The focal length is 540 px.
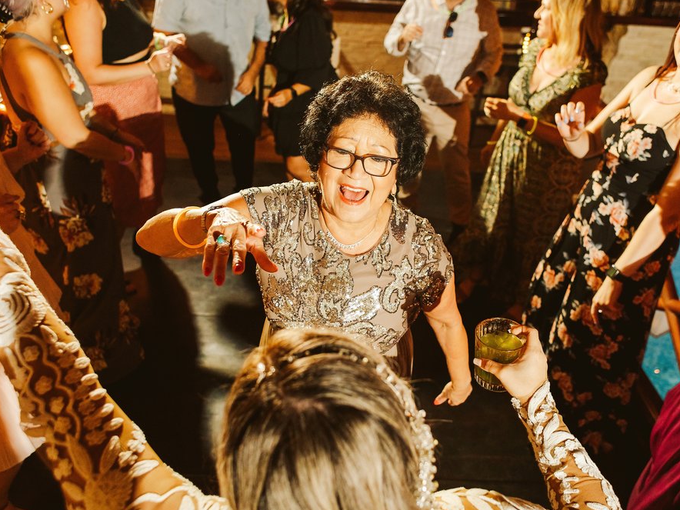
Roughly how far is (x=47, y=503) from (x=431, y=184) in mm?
3605

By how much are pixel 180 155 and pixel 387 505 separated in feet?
14.8

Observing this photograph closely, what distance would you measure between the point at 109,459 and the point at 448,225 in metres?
3.48

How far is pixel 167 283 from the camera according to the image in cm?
330

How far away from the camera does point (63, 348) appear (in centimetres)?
80

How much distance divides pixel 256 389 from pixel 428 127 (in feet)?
9.81

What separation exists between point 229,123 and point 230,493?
3232 millimetres

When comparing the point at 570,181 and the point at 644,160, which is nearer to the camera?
the point at 644,160

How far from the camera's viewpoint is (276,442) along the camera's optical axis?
0.66m

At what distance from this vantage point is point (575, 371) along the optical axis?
2403 millimetres

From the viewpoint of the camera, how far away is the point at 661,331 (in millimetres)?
3199

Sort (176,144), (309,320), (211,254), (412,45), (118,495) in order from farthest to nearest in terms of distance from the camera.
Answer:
(176,144) > (412,45) > (309,320) > (211,254) > (118,495)

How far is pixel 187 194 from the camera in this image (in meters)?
4.19

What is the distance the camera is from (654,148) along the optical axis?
6.38ft

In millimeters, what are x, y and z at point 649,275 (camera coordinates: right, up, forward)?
(1222, -82, 2082)

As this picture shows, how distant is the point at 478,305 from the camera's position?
128 inches

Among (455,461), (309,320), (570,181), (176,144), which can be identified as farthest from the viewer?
(176,144)

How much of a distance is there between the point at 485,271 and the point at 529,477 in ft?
4.42

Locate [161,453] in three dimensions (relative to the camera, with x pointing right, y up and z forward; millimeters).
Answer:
(-754, -841, 2304)

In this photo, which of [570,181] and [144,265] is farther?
[144,265]

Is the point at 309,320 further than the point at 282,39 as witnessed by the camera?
No

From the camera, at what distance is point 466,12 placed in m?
3.23

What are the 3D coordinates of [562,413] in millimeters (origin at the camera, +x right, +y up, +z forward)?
(1033, -735, 2459)
